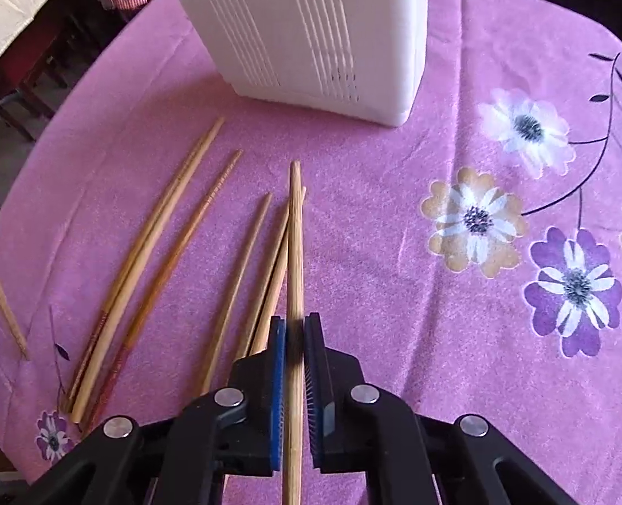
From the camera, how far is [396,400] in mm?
77

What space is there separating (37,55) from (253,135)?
170.9 cm

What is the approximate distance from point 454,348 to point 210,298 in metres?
0.13

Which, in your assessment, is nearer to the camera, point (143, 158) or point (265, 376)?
point (265, 376)

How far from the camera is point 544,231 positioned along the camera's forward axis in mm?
170

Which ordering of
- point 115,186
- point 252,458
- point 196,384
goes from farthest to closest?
1. point 115,186
2. point 196,384
3. point 252,458

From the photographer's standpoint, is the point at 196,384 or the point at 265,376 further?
the point at 196,384

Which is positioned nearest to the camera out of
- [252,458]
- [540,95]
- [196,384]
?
[252,458]

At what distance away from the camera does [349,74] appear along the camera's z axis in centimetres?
17.6

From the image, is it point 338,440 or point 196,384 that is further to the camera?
point 196,384

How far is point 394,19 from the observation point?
5.08 inches

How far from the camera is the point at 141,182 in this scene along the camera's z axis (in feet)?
0.77

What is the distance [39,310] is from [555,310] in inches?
13.75

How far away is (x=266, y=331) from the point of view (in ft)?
0.59

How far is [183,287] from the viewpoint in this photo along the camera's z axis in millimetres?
199

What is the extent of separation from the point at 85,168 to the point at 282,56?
0.20 metres

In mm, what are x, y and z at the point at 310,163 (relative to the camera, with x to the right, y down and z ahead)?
(0, -55, 212)

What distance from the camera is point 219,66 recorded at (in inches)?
8.38

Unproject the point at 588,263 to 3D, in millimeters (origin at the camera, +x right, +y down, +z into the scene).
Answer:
(161, 7, 158)

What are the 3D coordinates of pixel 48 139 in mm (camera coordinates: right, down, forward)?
(-282, -122, 290)

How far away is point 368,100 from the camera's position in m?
0.19

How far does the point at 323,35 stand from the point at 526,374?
20.0 centimetres

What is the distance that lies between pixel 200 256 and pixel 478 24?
29.3 cm
